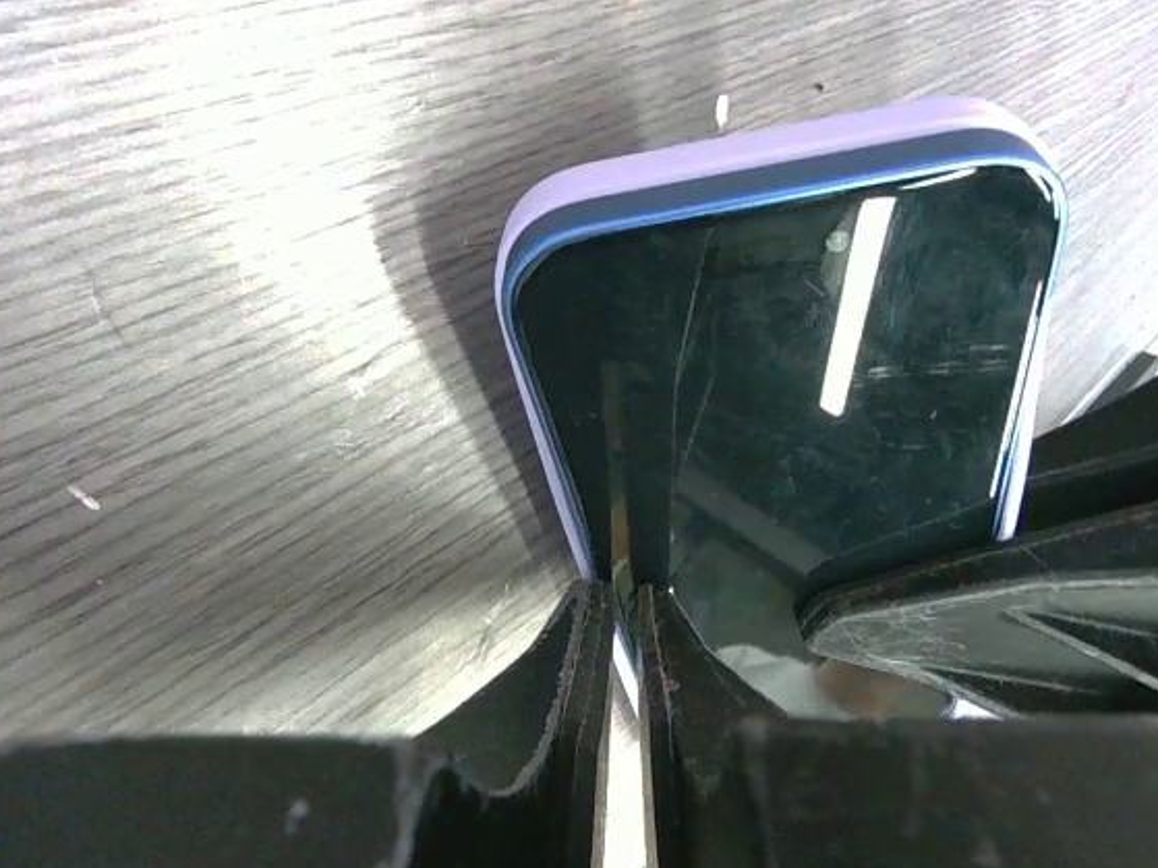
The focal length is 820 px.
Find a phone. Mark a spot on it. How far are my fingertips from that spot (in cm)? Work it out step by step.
Where the fingertips would meet: pixel (621, 597), depth ≈ 14.9 cm
Phone: pixel (773, 332), depth ≈ 10.9 cm
Forward = object depth - fingertip depth = 10.9 - 14.9 = -4.0 cm
Right of the fingertips ≈ 2.1 cm
Down from the fingertips ≈ -4.0 cm
Distance = √(forward² + right² + down²) = √((-4.0)² + 2.1² + (-4.0)²) = 6.0 cm
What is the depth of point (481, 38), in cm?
10.5
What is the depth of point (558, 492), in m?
0.126
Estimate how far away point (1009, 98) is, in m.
0.220
